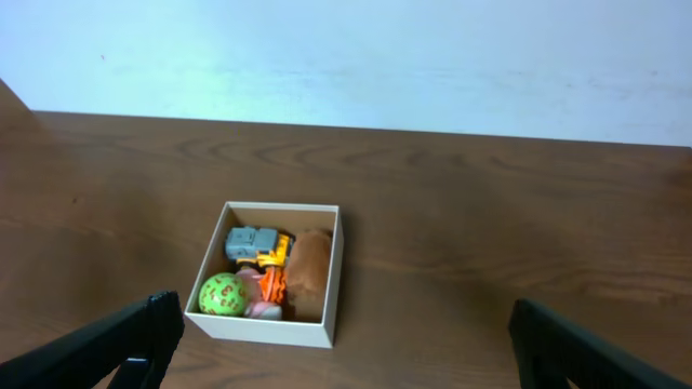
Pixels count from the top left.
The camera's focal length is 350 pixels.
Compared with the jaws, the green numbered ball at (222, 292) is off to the left.
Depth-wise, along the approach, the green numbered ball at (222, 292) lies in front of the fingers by 0.296 meters.
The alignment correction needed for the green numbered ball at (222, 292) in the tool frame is 0.163 meters to the left and 0.243 meters down.
